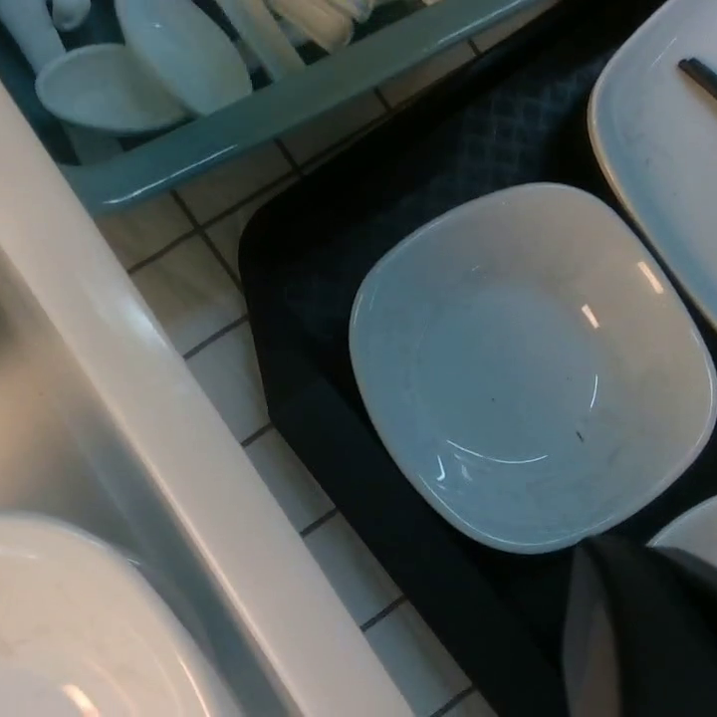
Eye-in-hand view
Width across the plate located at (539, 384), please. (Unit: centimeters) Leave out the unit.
12.3
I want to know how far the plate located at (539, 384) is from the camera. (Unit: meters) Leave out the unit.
0.346
